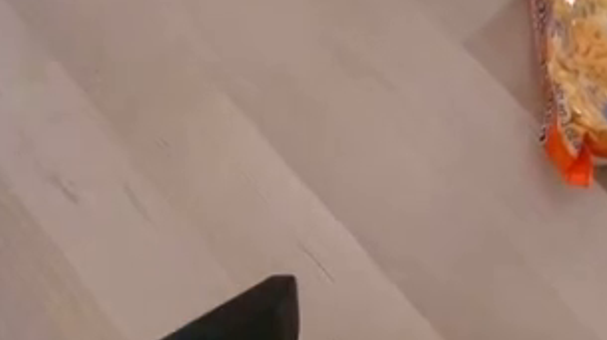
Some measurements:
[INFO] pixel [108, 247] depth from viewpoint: 28.6 cm.
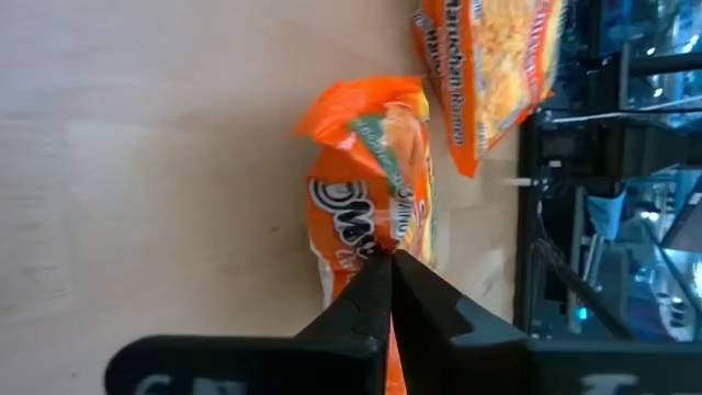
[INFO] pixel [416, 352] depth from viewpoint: 7.5 cm.
